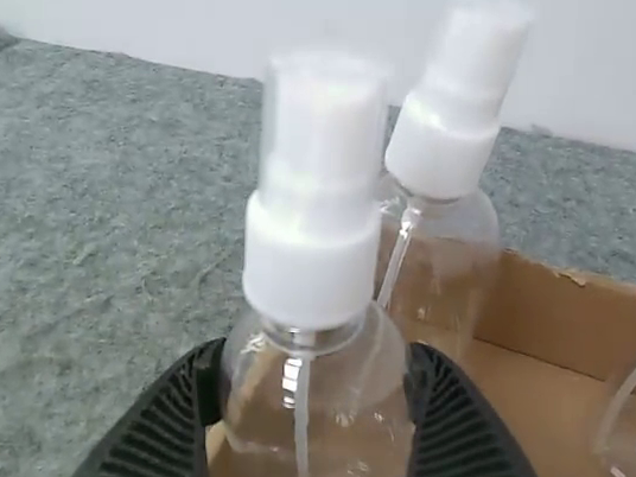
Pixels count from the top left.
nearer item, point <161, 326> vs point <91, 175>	Point <161, 326>.
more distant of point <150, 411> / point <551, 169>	Point <551, 169>.
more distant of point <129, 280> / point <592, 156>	Point <592, 156>.
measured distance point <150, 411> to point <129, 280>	15.8 centimeters.
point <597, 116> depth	32.1 centimeters.
